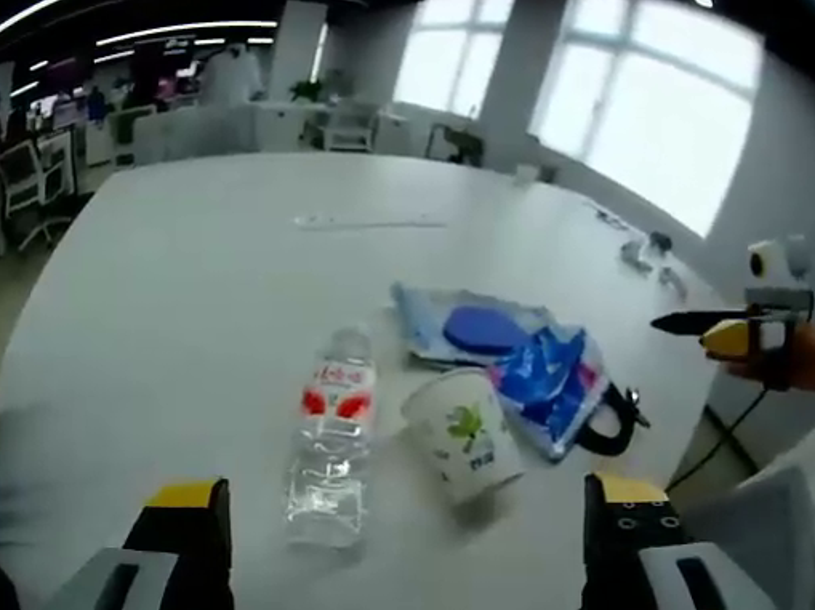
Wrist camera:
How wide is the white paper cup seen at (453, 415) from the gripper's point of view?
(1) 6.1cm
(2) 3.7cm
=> 1
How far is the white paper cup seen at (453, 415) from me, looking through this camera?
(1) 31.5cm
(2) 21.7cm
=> 2
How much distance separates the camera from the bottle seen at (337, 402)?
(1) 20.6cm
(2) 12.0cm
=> 1
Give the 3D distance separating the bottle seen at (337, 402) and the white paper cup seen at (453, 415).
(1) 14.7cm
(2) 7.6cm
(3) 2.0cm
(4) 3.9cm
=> 2
